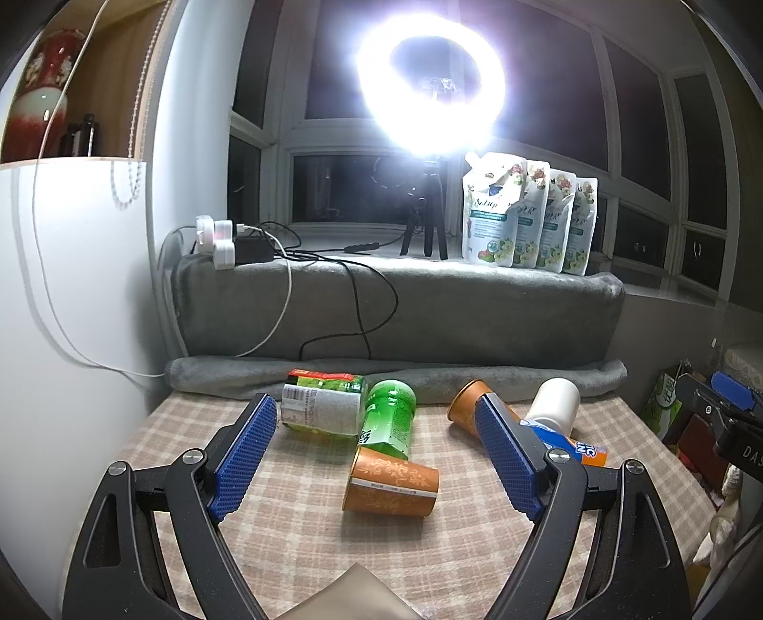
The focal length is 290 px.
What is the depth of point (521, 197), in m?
0.463
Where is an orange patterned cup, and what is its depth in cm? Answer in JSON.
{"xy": [390, 483], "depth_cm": 23.0}
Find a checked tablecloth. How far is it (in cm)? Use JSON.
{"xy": [305, 534], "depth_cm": 21.8}
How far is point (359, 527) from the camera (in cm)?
23.3
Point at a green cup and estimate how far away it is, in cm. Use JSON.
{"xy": [389, 420], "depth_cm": 30.9}
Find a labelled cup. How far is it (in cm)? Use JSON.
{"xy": [321, 403], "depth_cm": 31.8}
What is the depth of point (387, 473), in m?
0.237
